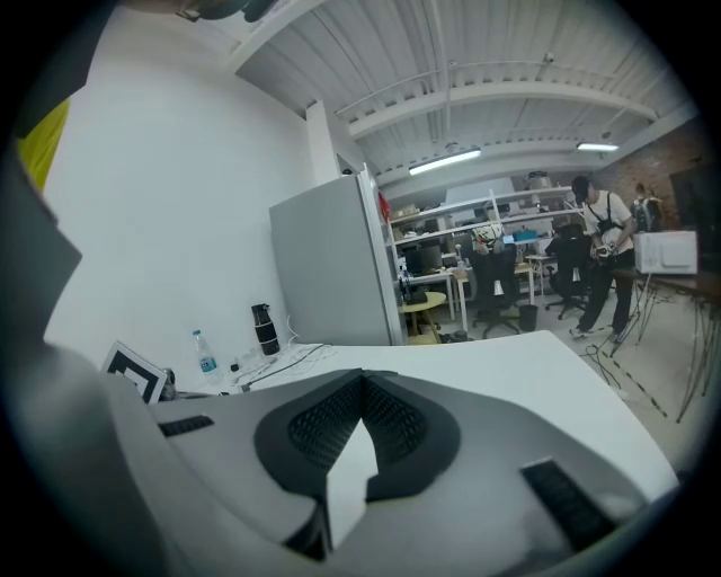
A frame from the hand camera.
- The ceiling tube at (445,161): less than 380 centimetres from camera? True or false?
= true
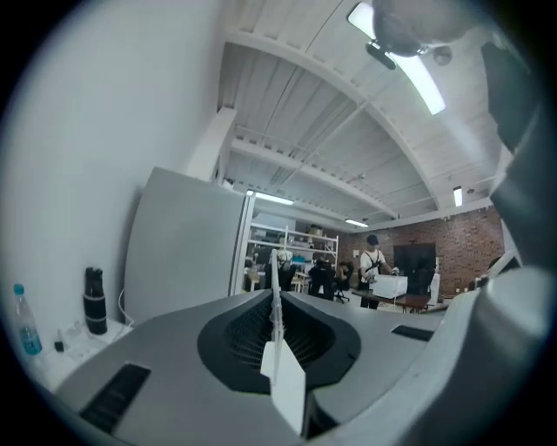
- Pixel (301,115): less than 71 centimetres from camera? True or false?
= false
